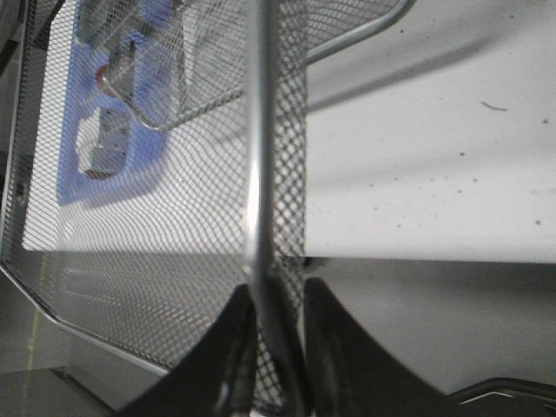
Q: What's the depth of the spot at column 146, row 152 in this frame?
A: It's 329 millimetres away.
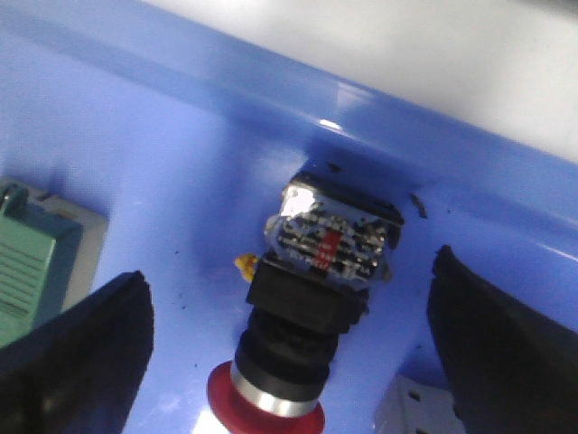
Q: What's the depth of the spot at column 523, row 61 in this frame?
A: It's 138 millimetres away.
